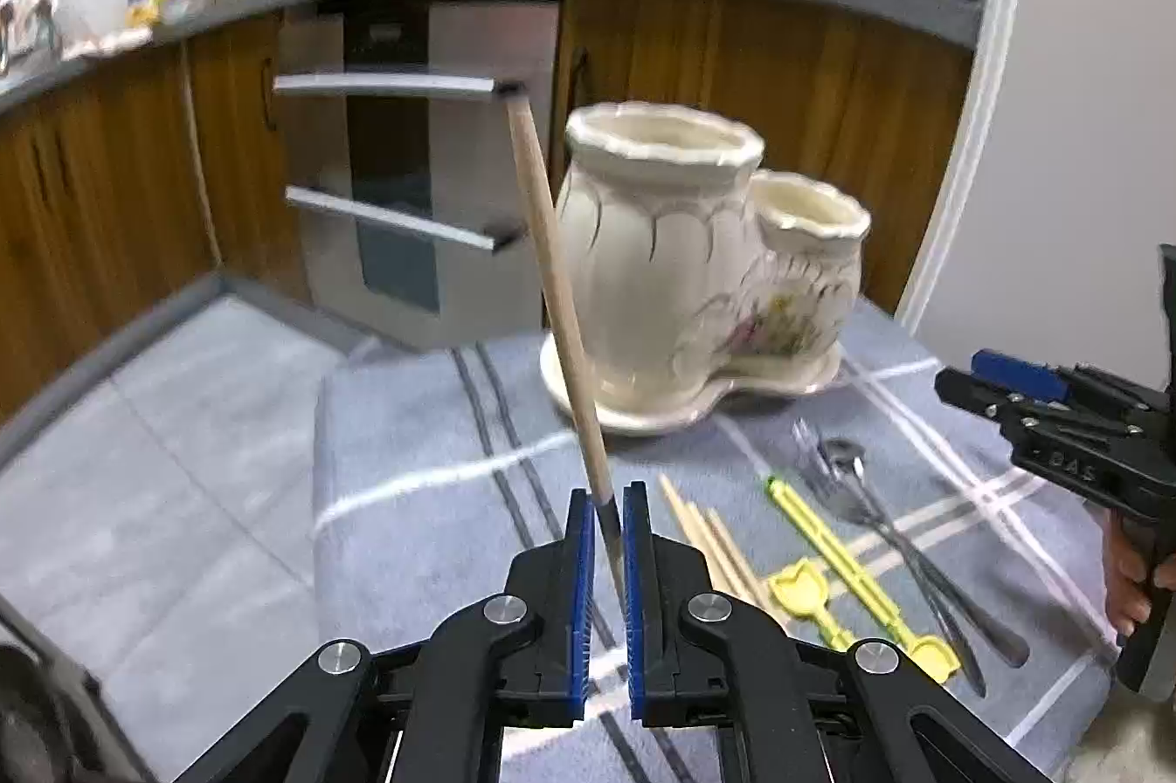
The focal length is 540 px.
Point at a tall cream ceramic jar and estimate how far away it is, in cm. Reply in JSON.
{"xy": [660, 238], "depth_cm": 20.5}
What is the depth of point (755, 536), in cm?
24.2
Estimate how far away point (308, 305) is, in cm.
104.5
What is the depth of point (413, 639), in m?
0.181
